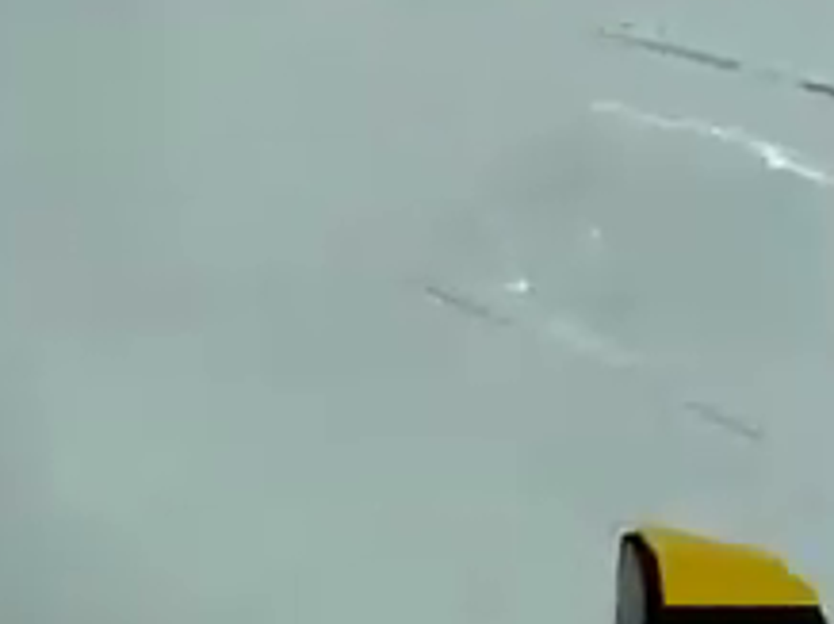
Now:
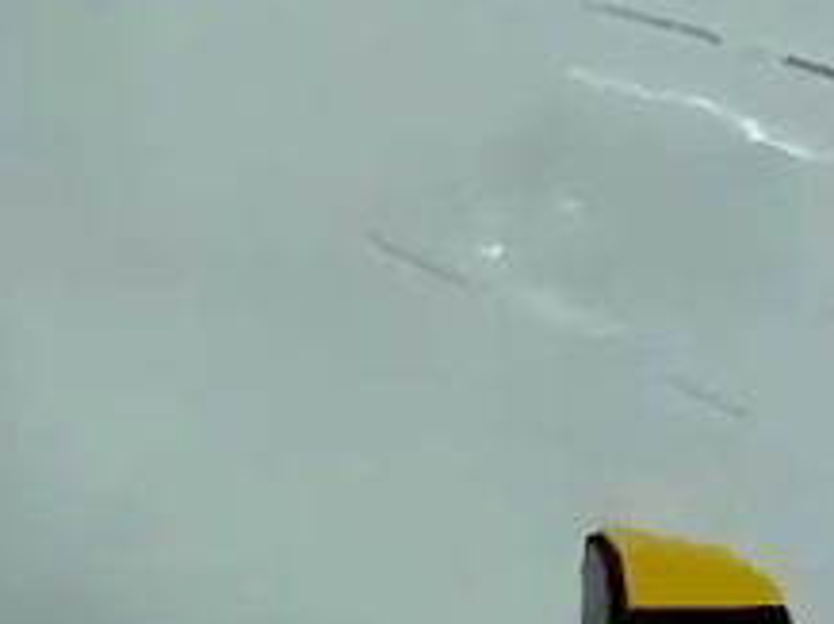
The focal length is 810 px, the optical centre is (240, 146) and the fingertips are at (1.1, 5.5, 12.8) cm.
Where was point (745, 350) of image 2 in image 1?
[766, 370]
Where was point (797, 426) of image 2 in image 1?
[819, 440]
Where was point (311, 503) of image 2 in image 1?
[334, 531]
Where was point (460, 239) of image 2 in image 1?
[482, 271]
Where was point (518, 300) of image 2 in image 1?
[542, 331]
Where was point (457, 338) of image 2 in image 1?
[479, 368]
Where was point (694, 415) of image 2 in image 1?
[716, 433]
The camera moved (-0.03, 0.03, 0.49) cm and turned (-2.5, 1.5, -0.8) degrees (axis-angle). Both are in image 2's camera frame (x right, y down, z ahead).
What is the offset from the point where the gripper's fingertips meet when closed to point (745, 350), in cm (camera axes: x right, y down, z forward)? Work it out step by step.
Match in image 1: (766, 370)
Lens distortion: too large to triangulate
Depth ≈ 25.9 cm
Right of the camera ≈ 19.3 cm
Down from the camera ≈ 7.8 cm
From the fingertips = (right, down, depth) - fingertips = (19.3, 7.8, 25.9) - (1.1, 5.5, 12.8) = (18.2, 2.3, 13.1) cm
Between the fingers? no
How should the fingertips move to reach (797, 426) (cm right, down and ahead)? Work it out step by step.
Match in image 1: (819, 440)
Lens distortion: too large to triangulate
Depth ≈ 22.4 cm
Right of the camera ≈ 19.7 cm
Down from the camera ≈ 9.9 cm
From the fingertips = (right, down, depth) - fingertips = (19.7, 9.9, 22.4) - (1.1, 5.5, 12.8) = (18.6, 4.4, 9.6) cm
Between the fingers? no
